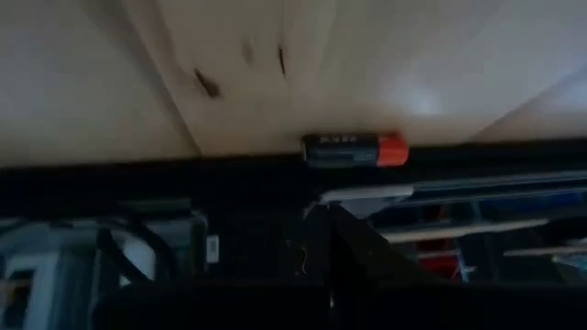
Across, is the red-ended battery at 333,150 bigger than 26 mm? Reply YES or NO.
NO
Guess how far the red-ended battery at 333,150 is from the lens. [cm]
13.4 cm
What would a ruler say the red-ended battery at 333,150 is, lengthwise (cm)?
5.1 cm
